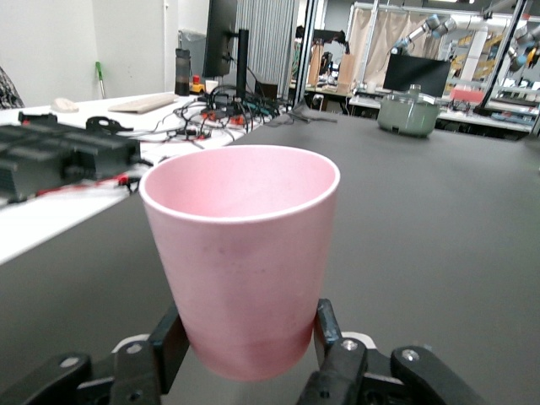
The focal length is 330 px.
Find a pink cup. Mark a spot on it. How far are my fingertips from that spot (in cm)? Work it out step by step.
Where the fingertips would meet: at (252, 329), depth ≈ 16.4 cm
Pink cup: at (234, 261), depth ≈ 9.1 cm
Ahead = object depth - fingertip depth = 9.1 - 16.4 = -7.3 cm
Right of the fingertips ≈ 0.0 cm
Down from the fingertips ≈ -4.7 cm
Distance = √(ahead² + right² + down²) = √((-7.3)² + 0.0² + (-4.7)²) = 8.7 cm
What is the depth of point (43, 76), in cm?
215.9
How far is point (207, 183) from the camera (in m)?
0.143
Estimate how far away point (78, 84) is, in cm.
243.7
